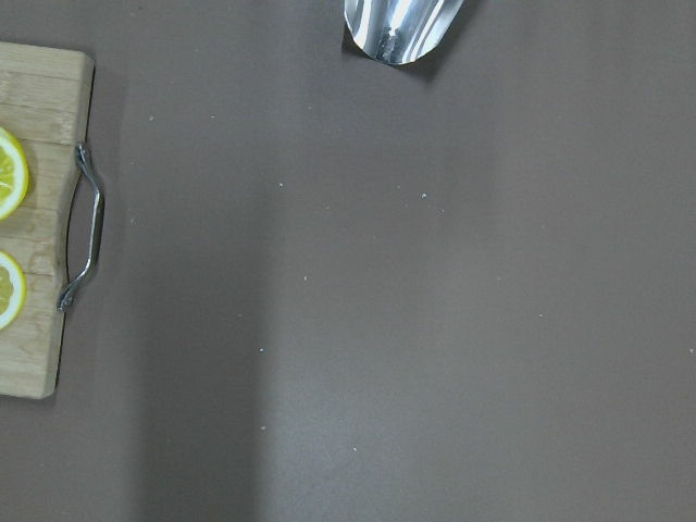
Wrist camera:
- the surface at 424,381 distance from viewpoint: 0.36 m.
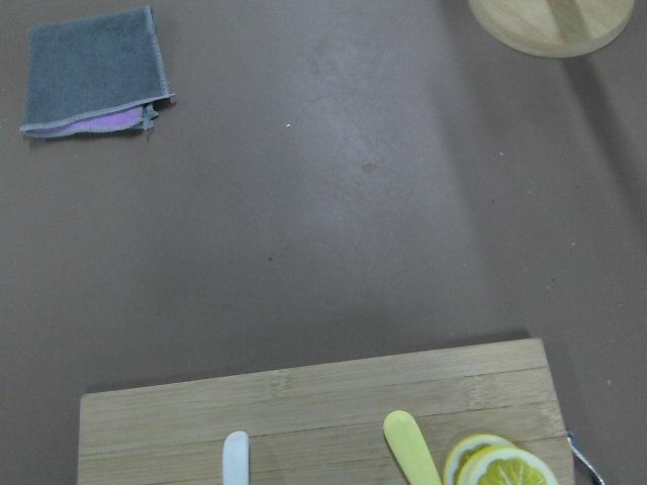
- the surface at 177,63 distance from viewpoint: 0.44 m.
